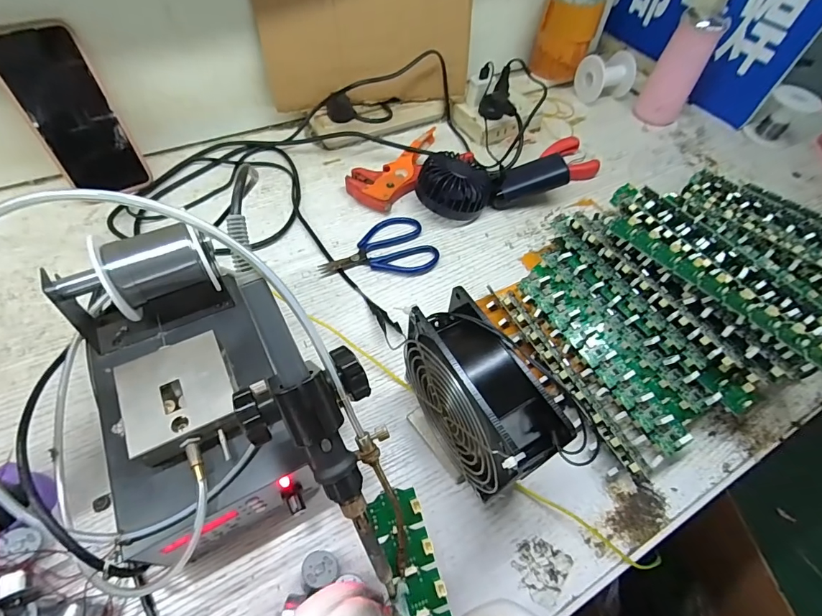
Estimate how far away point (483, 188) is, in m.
0.480
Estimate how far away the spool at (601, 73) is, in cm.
66.3
